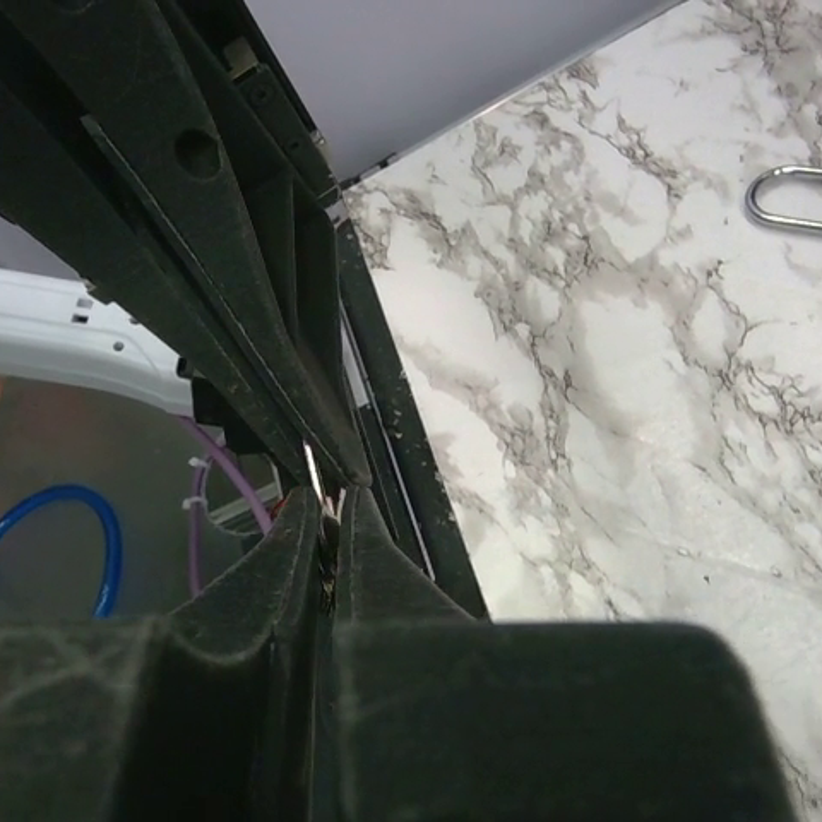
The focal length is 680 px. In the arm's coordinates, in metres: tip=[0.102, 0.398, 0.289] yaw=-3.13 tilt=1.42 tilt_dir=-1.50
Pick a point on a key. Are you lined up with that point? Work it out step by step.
Key: pixel (310, 471)
Where the gripper would land if lowered straight down: (556, 684)
Error right in the image ≈ -0.005 m
Error up in the image ≈ 0.007 m
Image right, in the arm's axes = (cos(yaw), sin(yaw)) = (cos(-3.13), sin(-3.13)) = (-1.000, -0.012)
Image up, in the arm's axes = (-sin(yaw), cos(yaw)) = (0.012, -1.000)
Move = error right × image right + error up × image up = -0.005 × (-1.000, -0.012) + 0.007 × (0.012, -1.000) = (0.005, -0.007) m
Goal = tip + move = (0.102, 0.398) + (0.005, -0.007) = (0.107, 0.391) m
Length of the move = √(0.005² + (-0.007)²) = 0.009 m
Lined up (within 0.02 m)? 0.009 < 0.02, so yes
